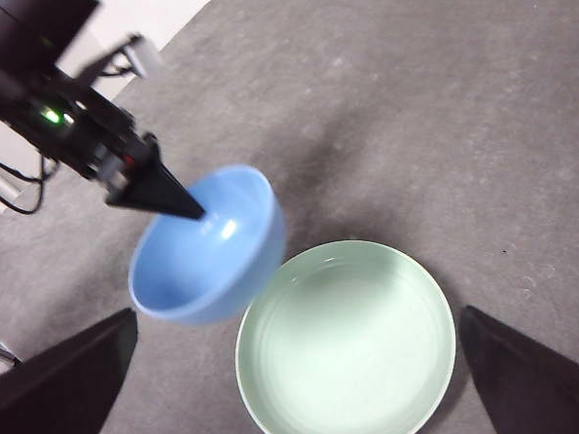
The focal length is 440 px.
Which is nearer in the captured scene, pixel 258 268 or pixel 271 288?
pixel 258 268

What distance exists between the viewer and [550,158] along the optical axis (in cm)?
44.6

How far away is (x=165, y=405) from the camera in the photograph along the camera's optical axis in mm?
436

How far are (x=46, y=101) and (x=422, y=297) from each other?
0.34 metres

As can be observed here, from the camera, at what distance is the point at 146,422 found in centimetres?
43.3

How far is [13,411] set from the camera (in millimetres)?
77

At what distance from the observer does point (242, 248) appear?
0.41 metres

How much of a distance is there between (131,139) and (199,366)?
23.7 centimetres

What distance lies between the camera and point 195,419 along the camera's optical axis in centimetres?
41.6

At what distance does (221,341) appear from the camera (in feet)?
1.50

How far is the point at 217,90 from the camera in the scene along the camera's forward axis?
75.1 cm

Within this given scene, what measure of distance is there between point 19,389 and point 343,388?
33.7cm

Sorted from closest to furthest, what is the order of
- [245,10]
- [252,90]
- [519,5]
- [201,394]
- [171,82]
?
[201,394], [519,5], [252,90], [171,82], [245,10]

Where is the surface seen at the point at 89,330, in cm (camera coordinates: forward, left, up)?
(10.7, 4.8, -2.7)

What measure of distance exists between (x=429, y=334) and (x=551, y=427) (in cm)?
31.3

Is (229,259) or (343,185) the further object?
(343,185)

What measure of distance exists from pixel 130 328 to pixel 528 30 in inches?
24.91

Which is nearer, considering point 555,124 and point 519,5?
point 555,124

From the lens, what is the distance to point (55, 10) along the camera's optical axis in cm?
29.0

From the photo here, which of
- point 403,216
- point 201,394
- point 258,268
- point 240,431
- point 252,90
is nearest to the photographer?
point 258,268

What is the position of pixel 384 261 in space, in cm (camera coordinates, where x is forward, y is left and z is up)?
(43.1, -9.4, -4.4)

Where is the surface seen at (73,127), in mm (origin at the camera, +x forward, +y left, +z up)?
(327, 159, 66)

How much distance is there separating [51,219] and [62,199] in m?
0.04
